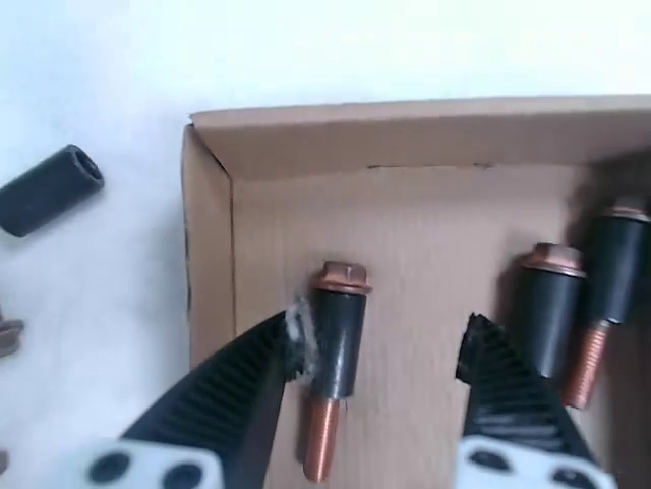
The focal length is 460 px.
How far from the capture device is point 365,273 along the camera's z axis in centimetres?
16.0

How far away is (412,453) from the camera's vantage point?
162 millimetres

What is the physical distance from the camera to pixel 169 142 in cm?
17.2

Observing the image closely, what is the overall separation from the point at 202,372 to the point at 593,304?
0.421 ft

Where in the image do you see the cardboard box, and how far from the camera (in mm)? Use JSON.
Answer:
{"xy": [209, 255], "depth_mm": 141}

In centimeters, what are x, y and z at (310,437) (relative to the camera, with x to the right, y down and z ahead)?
(-0.8, 6.6, 15.8)

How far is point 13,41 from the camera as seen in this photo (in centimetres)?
17.3

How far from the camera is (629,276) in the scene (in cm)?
15.1

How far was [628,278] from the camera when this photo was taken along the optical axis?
151 millimetres

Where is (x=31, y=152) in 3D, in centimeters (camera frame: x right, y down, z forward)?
(-11.3, -3.5, 17.1)

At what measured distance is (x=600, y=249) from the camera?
157mm

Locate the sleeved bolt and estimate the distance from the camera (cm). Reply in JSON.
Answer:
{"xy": [336, 336], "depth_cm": 15.2}

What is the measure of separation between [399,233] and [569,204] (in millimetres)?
63

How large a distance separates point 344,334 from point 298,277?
0.027 m

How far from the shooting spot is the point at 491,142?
0.461ft

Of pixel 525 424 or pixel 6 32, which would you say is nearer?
pixel 525 424

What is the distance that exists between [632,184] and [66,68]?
21.4cm

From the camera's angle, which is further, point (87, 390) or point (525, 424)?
point (87, 390)

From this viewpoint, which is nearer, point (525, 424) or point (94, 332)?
point (525, 424)
